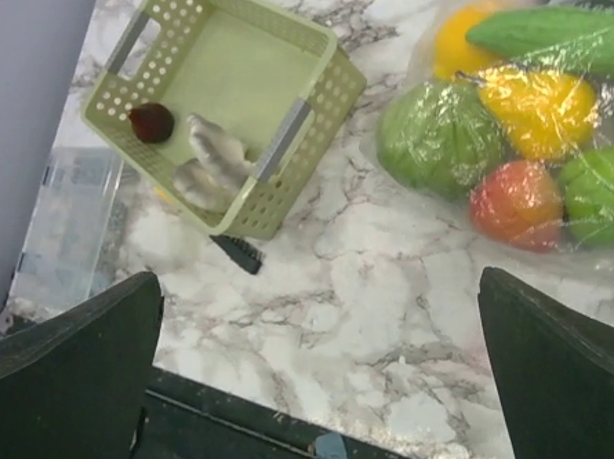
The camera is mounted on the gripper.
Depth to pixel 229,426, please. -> Roughly 53.4 centimeters.
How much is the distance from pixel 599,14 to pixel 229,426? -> Roughly 46.9 centimeters.
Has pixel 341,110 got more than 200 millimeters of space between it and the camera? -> Yes.
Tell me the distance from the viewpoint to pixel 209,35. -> Roughly 67.4 centimeters.
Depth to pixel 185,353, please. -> Roughly 58.6 centimeters.
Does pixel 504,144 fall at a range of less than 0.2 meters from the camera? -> No.
